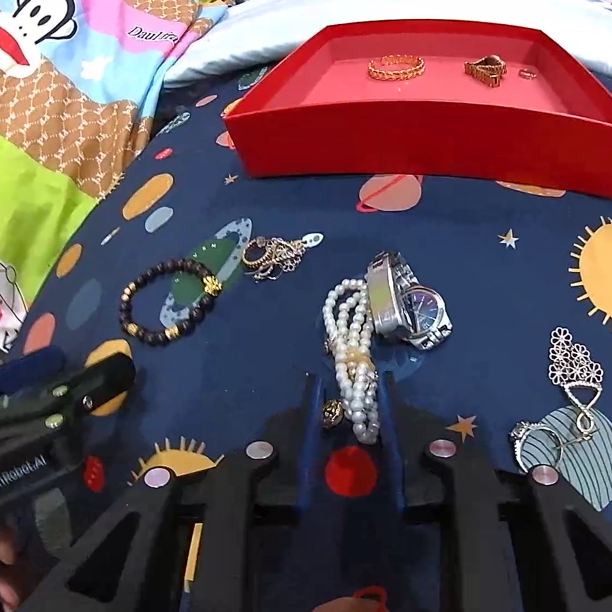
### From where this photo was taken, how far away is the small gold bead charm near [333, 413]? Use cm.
12.4 cm.

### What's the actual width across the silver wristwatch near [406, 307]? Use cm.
4.0 cm.

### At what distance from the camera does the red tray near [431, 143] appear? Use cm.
16.1 cm.

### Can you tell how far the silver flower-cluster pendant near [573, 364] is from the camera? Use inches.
4.6 in.

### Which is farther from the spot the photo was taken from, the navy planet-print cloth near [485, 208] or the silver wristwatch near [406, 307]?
The navy planet-print cloth.

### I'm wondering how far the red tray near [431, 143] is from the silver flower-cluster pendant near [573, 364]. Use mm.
128 mm.

